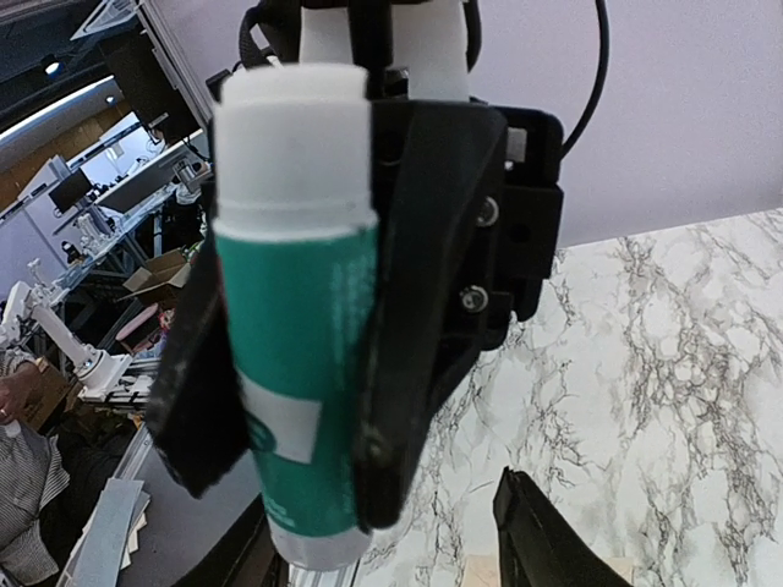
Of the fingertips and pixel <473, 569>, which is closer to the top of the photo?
the fingertips
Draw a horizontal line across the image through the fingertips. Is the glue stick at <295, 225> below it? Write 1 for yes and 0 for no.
0
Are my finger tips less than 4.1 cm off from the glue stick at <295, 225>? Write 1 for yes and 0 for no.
0
